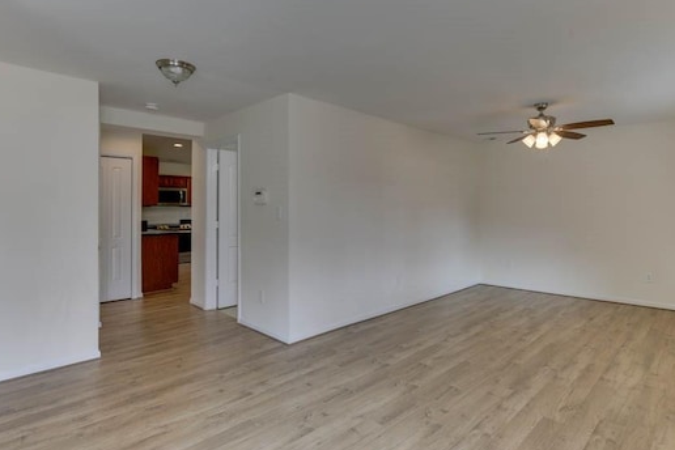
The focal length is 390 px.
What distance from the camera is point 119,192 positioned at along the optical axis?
228 inches

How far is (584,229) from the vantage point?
5.47 meters

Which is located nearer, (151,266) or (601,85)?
(601,85)

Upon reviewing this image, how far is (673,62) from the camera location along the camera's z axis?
274cm

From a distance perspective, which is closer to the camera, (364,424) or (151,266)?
(364,424)

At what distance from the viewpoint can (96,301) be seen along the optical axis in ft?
12.0

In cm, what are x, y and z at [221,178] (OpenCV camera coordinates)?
(-154, -64, 534)

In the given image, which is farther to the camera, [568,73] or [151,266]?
[151,266]

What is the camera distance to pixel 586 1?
1953 mm

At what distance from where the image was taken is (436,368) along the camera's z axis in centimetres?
332

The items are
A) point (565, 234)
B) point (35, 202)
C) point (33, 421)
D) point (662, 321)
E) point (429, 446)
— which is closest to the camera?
point (429, 446)

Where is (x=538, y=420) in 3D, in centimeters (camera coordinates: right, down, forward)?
(129, 125, 248)

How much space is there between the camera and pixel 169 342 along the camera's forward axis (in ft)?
13.4

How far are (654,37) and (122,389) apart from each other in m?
4.44

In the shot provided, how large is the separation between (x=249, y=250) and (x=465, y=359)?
8.20ft

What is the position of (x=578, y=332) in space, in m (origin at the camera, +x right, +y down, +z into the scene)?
(2.62, 1.16, 4.11)

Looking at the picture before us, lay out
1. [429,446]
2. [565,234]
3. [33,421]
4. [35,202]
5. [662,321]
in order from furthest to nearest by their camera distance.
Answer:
[565,234] → [662,321] → [35,202] → [33,421] → [429,446]

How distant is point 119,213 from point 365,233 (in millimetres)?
3640

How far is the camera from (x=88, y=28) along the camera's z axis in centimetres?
246

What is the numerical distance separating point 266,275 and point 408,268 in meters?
2.03

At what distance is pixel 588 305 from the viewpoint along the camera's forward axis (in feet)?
17.0

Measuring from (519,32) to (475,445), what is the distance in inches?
98.9

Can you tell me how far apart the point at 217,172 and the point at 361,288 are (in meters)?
2.47
